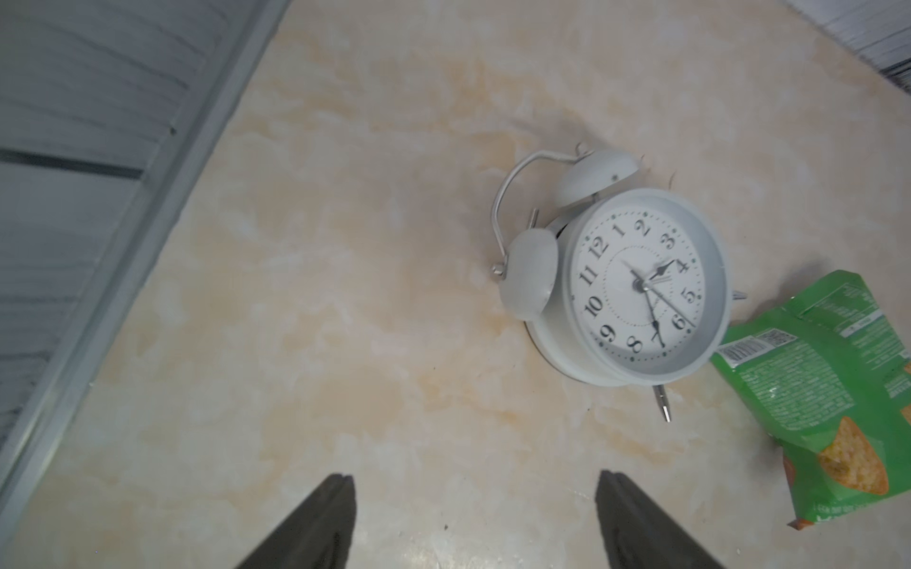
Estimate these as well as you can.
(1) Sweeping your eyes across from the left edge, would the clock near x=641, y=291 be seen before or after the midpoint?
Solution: after
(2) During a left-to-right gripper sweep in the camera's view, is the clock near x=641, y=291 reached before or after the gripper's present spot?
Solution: after
